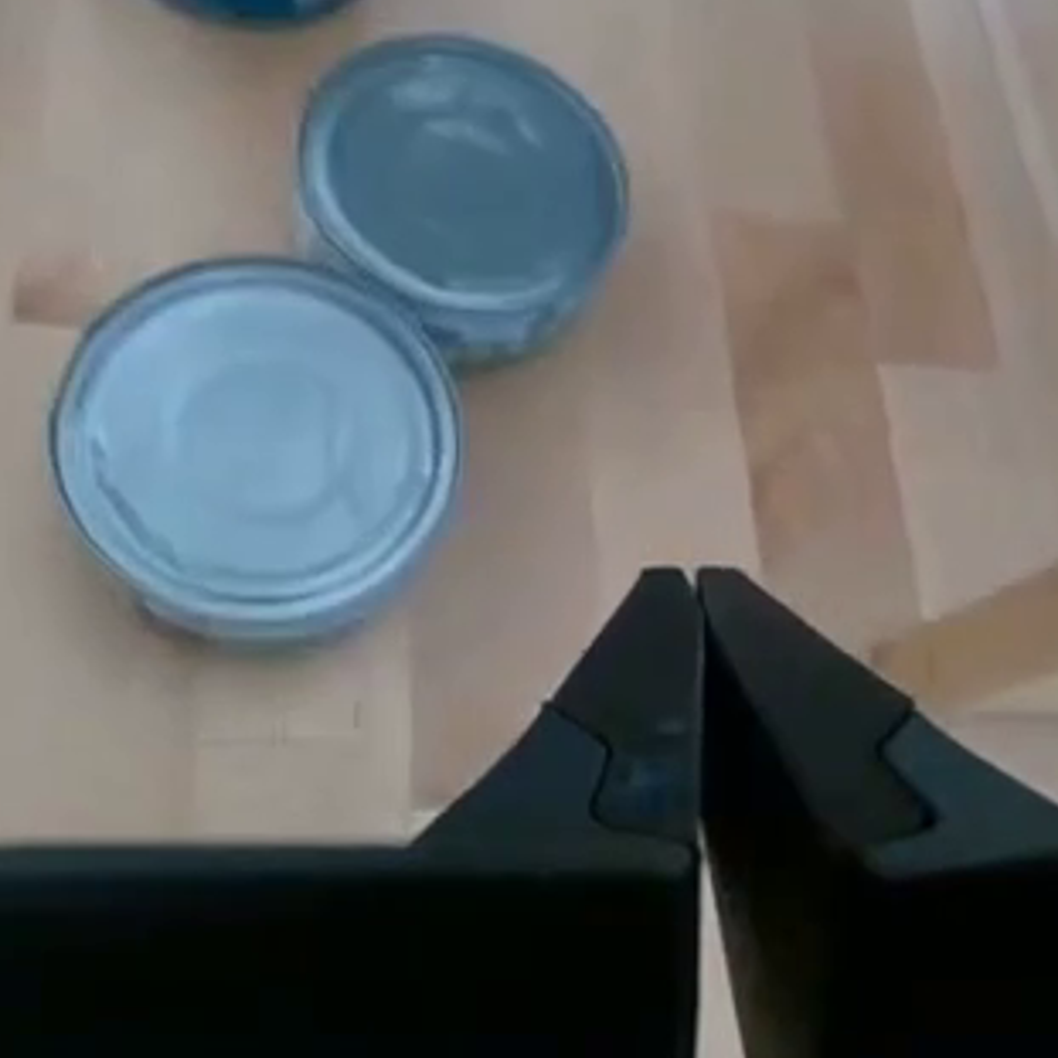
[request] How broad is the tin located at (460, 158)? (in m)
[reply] 0.087 meters.
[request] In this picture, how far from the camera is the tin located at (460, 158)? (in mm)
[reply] 282 millimeters.
